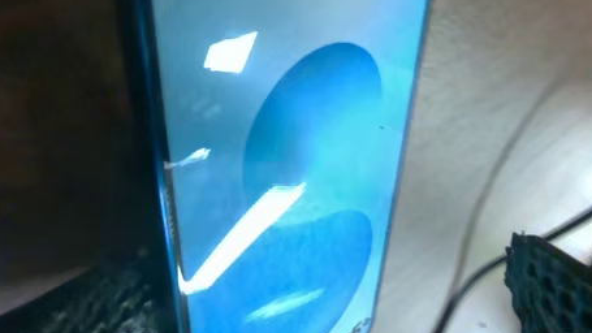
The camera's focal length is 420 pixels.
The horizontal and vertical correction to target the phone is 0 in to the left and 1 in up.
